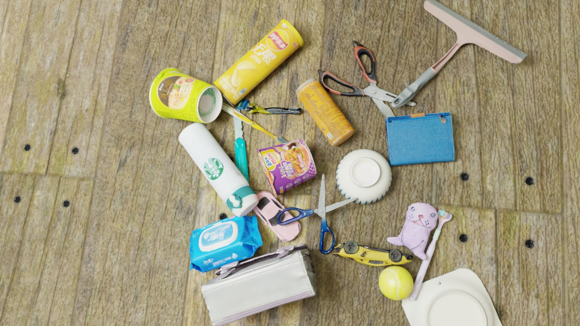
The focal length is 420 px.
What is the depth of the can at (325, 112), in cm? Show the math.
Edge pixels: (303, 82), (345, 140)
Actual span parallel to the image plane: about 15.3 cm
Apparent span = sqrt((345 - 303)^2 + (140 - 82)^2) = 72 px
Depth = focal length * actual span / apparent span = 420 * 15.3 / 72 = 89.2 cm
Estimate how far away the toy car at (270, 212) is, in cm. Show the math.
Edge pixels: (257, 194), (296, 235)
Actual span parallel to the image plane: about 12.1 cm
Apparent span = sqrt((296 - 257)^2 + (235 - 194)^2) = 57 px
Depth = focal length * actual span / apparent span = 420 * 12.1 / 57 = 89.2 cm
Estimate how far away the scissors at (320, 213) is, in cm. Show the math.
Edge pixels: (278, 213), (332, 249)
Actual span parallel to the image plane: about 13.2 cm
Apparent span = sqrt((332 - 278)^2 + (249 - 213)^2) = 65 px
Depth = focal length * actual span / apparent span = 420 * 13.2 / 65 = 85.3 cm
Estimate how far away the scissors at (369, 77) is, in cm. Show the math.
Edge pixels: (318, 70), (394, 116)
Actual span parallel to the image plane: about 19.3 cm
Apparent span = sqrt((394 - 318)^2 + (116 - 70)^2) = 89 px
Depth = focal length * actual span / apparent span = 420 * 19.3 / 89 = 91.1 cm
